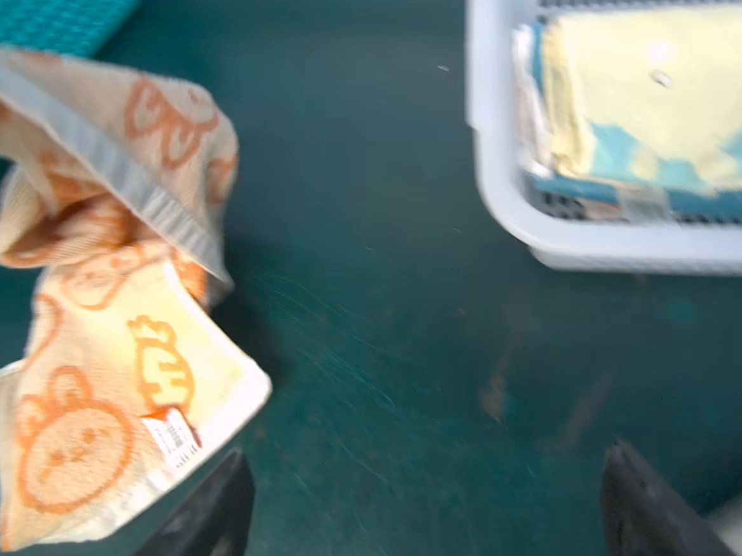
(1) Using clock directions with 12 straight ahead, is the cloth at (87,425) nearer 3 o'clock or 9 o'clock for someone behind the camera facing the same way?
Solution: 9 o'clock
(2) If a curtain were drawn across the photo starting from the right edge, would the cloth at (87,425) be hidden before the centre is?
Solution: no
